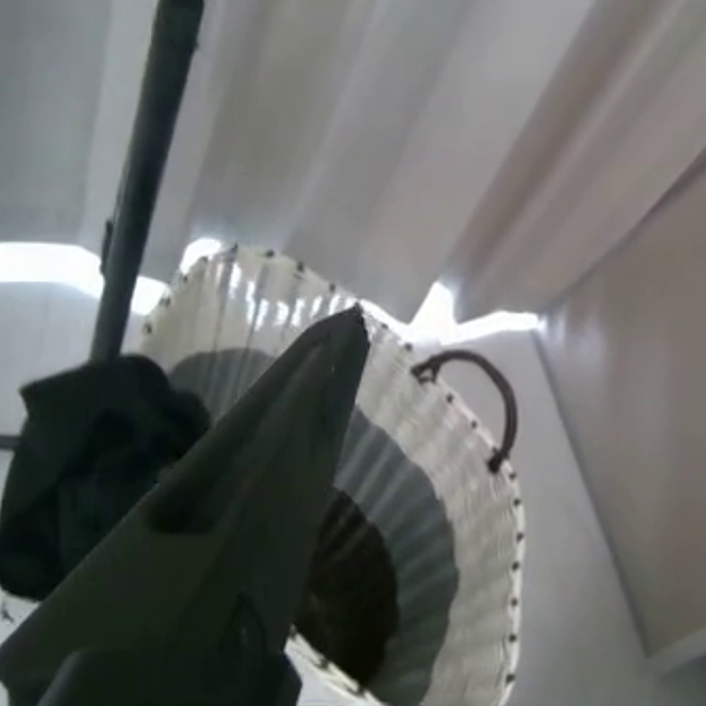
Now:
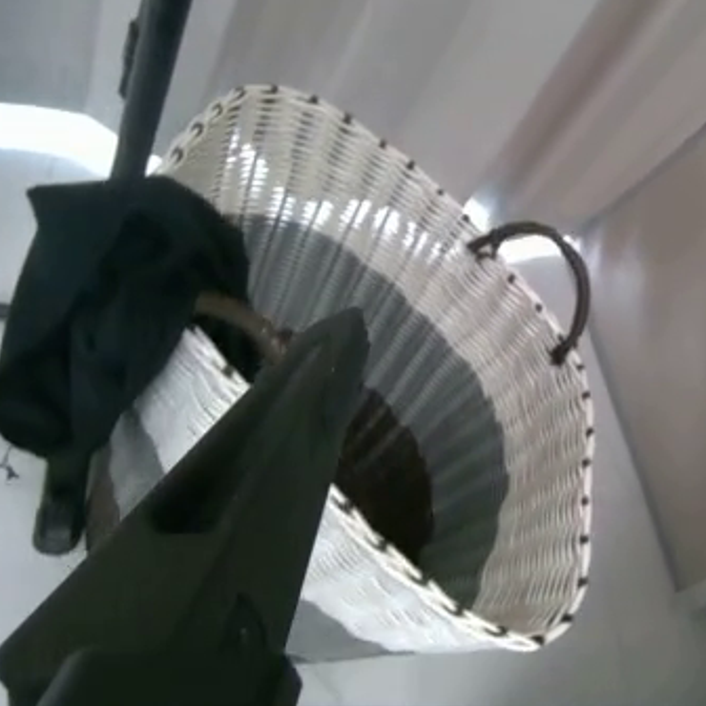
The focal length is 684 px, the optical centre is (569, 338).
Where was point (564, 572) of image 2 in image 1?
[495, 669]
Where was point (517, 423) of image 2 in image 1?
[465, 522]
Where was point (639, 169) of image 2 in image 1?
[597, 249]
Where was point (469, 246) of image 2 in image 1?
[412, 371]
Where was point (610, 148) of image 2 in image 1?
[566, 234]
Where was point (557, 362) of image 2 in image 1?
[493, 471]
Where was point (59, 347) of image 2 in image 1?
[48, 508]
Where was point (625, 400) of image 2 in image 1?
[591, 469]
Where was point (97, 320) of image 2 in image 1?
[79, 487]
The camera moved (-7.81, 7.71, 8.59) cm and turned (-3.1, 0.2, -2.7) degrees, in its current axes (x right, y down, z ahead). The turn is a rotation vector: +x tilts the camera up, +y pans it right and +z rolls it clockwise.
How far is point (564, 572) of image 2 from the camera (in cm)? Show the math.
Match in image 1: (495, 669)
Lens distortion: small
With the camera's turn undone = (495, 669) rotated by (3.1, -0.2, 2.7) degrees = (480, 621)
Parallax in x = 480 − 564 = -84 px
Pixels from centre = 480 − 569 = -89 px
Depth = (focal length × move right − pixels from centre × move ahead) / parallax = (684 × (-7.81) − (-89) × 8.59) / (-84) = (-5342.04 − (-764.51)) / (-84) = -4577.53 / (-84) = 54.5 cm
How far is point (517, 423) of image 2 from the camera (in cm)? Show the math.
Match in image 1: (465, 522)
Lens distortion: small
With the camera's turn undone = (465, 522) rotated by (3.1, -0.2, 2.7) degrees = (456, 478)
Parallax in x = 456 − 517 = -61 px
Pixels from centre = 456 − 569 = -113 px
Depth = (focal length × move right − pixels from centre × move ahead) / parallax = (684 × (-7.81) − (-113) × 8.59) / (-61) = (-5342.04 − (-970.67)) / (-61) = -4371.37 / (-61) = 71.7 cm
